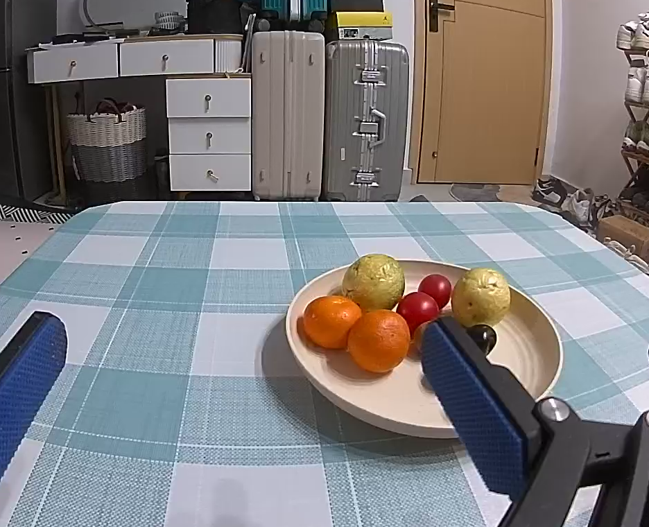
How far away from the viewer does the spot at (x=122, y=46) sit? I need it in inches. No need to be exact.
~56 in
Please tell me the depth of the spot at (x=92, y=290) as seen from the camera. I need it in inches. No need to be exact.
~14 in
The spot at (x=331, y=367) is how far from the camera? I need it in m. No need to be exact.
~0.29 m
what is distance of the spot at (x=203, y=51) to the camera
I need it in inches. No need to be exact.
~59 in
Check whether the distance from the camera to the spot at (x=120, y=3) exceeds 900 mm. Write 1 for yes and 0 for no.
1
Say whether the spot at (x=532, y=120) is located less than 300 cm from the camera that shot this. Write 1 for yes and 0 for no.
1
